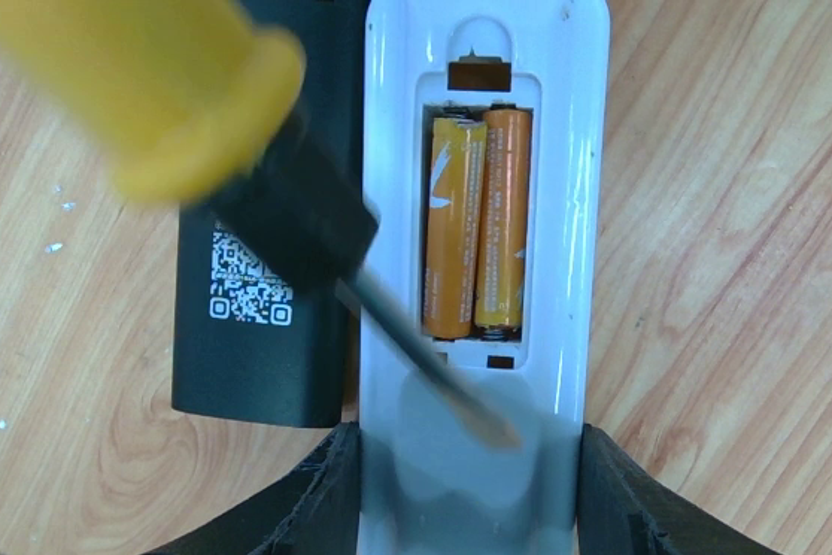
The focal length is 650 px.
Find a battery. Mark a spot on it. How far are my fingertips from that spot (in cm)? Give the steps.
Where the fingertips would meet: at (472, 439), depth ≈ 14.9 cm
Battery: at (459, 135), depth ≈ 12.2 cm
Ahead = object depth − fingertip depth = 12.2 − 14.9 = -2.7 cm
Right of the fingertips ≈ -0.2 cm
Down from the fingertips ≈ -6.1 cm
Distance = √(ahead² + right² + down²) = √((-2.7)² + (-0.2)² + (-6.1)²) = 6.7 cm
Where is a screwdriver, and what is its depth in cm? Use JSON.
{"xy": [175, 78], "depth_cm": 4.8}
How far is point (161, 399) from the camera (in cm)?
16.0
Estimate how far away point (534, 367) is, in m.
0.129
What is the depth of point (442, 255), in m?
0.126
